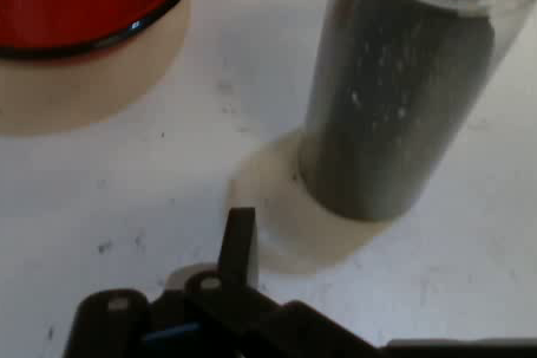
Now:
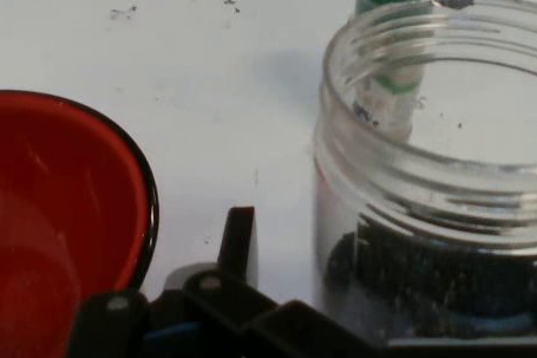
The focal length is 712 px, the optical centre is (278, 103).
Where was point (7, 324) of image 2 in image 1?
[87, 1]
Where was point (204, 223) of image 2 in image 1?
out of view
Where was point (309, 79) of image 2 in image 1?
out of view
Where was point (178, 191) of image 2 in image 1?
out of view
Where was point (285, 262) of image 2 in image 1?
out of view
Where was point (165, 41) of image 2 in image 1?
out of view
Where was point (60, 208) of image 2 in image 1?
out of view
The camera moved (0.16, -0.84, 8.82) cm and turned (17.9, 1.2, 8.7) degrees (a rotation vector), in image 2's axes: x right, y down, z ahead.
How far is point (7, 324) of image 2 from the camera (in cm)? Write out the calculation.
Match in image 1: (87, 1)
Lens distortion: small
With the camera's turn undone = (87, 1) rotated by (-17.9, -1.2, -8.7) degrees = (72, 257)
Disparity in y = 257 - 324 = -67 px
Pixels from centre = 257 - 103 = 154 px
Depth = (focal length * move down - pixels from centre * move ahead) / disparity = (712 * (-0.84) - 154 * 8.82) / (-67) = (-598.08 - 1358.28) / (-67) = -1956.36 / (-67) = 29.2 cm
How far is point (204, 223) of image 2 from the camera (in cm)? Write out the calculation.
Match in image 1: out of view, so can't triangulate
Estimated depth ~ 33.8 cm
